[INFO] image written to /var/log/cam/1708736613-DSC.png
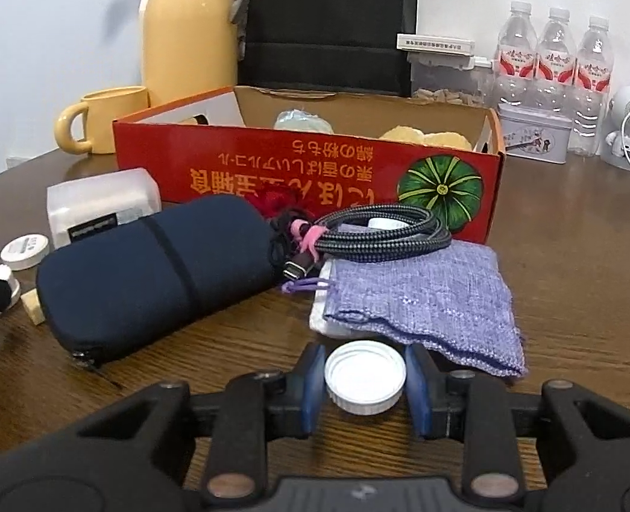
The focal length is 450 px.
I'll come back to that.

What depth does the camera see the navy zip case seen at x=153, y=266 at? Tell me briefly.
8.7 in, roughly.

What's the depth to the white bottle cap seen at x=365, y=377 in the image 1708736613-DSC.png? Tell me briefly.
Somewhere near 5.5 in.

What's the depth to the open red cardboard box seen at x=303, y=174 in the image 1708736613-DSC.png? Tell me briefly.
Estimated at 12.9 in.

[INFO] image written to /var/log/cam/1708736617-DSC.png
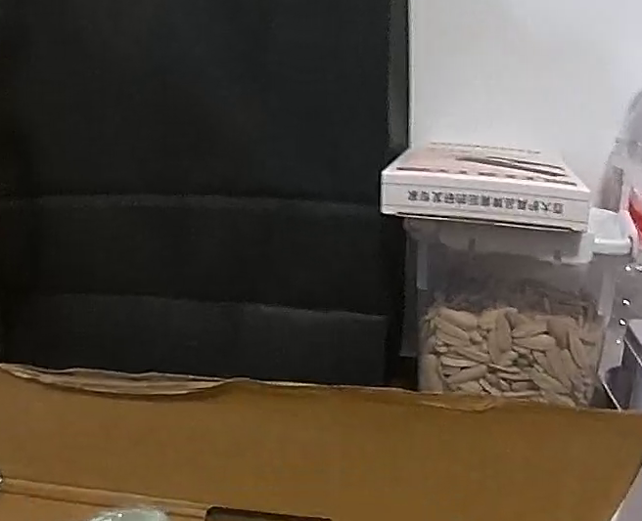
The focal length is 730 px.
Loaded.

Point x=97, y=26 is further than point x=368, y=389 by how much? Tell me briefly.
About 5.1 in.

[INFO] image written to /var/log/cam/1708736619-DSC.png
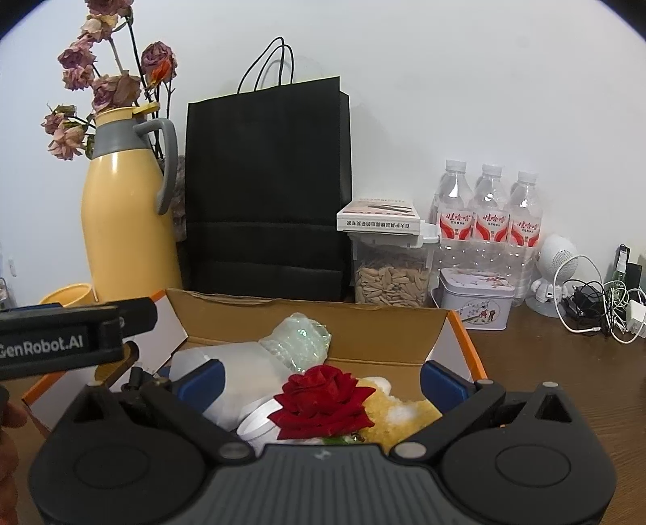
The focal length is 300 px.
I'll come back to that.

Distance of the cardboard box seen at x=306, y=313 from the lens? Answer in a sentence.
The depth is 12.0 in.

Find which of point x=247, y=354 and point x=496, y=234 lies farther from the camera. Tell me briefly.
Farther: point x=496, y=234

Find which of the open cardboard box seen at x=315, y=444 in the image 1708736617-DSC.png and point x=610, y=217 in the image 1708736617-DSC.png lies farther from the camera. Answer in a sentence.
Point x=610, y=217 in the image 1708736617-DSC.png is the farther one.

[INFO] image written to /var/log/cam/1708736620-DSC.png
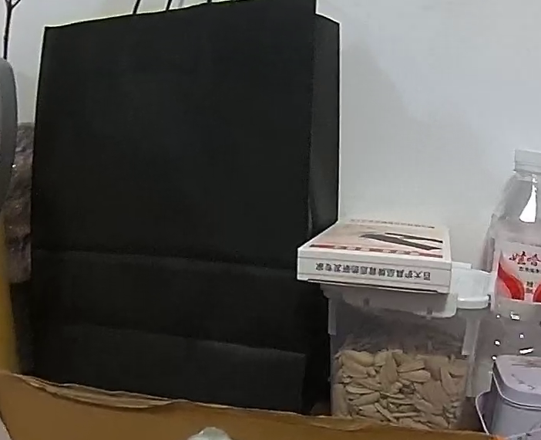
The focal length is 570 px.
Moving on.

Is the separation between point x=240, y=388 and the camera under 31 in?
Yes

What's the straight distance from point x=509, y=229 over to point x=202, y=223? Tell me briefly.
Approximately 9.7 in.

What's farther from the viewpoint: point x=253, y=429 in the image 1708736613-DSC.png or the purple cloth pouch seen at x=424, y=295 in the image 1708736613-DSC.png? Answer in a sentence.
I think the purple cloth pouch seen at x=424, y=295 in the image 1708736613-DSC.png.

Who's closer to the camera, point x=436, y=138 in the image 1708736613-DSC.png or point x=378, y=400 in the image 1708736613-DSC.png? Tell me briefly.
Point x=378, y=400 in the image 1708736613-DSC.png, it seems.

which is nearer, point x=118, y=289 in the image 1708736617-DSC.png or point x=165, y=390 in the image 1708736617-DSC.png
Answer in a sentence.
The closer one is point x=165, y=390 in the image 1708736617-DSC.png.

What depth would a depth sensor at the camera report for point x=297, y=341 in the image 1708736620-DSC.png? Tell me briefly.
Close to 16.4 in.

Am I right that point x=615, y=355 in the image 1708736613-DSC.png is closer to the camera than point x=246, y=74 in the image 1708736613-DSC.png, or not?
Yes

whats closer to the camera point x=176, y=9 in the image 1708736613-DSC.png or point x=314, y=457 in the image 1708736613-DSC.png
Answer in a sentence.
Point x=314, y=457 in the image 1708736613-DSC.png is closer to the camera.

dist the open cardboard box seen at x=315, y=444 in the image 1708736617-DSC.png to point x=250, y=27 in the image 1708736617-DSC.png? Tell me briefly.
Best guess: 9.1 in.

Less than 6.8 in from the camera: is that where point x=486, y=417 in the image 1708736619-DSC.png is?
Yes

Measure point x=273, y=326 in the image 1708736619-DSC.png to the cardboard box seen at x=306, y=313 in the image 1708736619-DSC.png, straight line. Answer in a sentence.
I'd say 1.7 in.

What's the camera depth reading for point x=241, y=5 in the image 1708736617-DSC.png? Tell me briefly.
About 15.3 in from the camera.

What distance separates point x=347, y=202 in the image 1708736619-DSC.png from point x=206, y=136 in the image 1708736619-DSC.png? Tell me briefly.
9.7 in or so.

